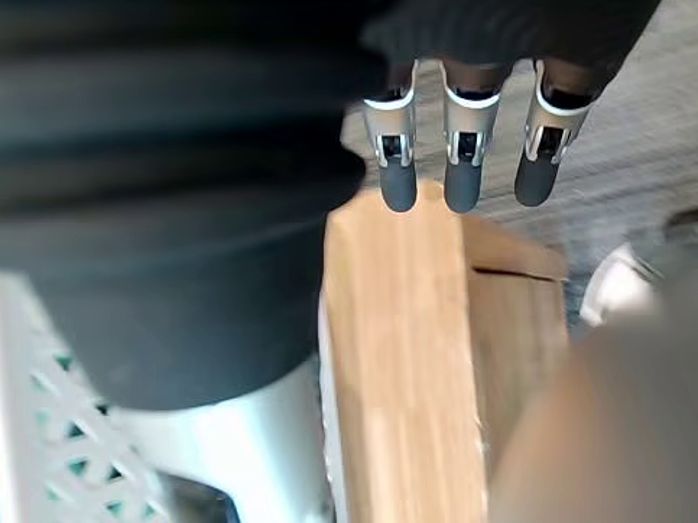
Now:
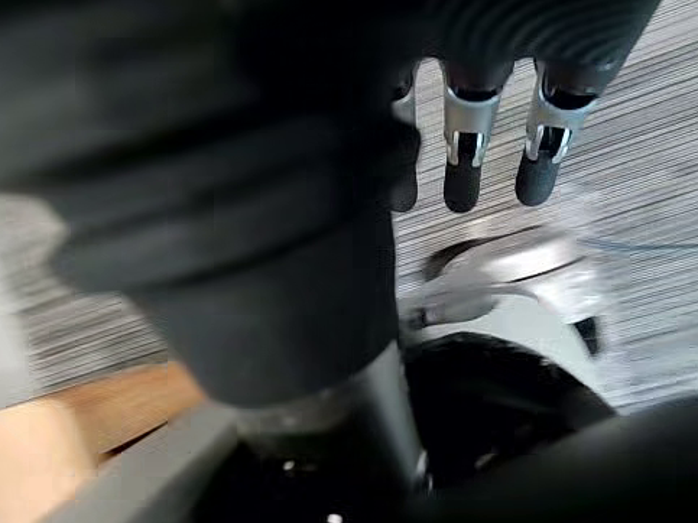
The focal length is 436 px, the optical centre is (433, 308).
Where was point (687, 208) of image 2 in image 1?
out of view
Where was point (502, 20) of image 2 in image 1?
on the gripper
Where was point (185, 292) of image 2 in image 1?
moved
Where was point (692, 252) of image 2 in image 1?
out of view
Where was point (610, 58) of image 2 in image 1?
on the gripper
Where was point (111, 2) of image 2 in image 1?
on the gripper
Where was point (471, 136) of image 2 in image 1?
on the gripper
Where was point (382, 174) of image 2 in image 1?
on the gripper
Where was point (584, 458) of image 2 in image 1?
on the gripper
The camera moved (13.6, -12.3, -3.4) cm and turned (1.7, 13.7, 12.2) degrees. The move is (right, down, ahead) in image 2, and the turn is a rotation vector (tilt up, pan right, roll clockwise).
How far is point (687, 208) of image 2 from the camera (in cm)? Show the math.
Match in image 1: out of view, so can't triangulate
Depth ≈ 60.2 cm
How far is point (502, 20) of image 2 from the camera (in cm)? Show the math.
Match in image 1: it moves with the camera, so can't triangulate
Depth ≈ 6.5 cm
